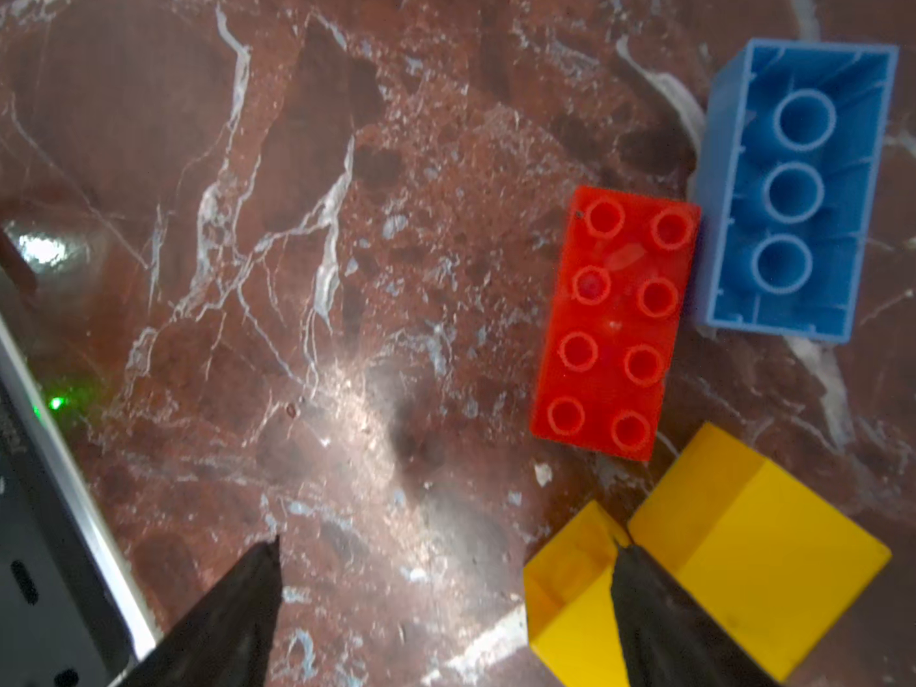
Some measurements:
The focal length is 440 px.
- Would a gripper moving from the red eight-stud brick near 616,325 to the blue brick near 795,190 need to go leftward in the frame? Return JSON.
- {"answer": "no"}
- Pushing it toward the image centre, which direction does the red eight-stud brick near 616,325 go: left or right? Return JSON.
- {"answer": "left"}
- To hold on to the blue brick near 795,190 for as long as possible while panning, which way should the camera go, right or left? Return JSON.
- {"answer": "right"}
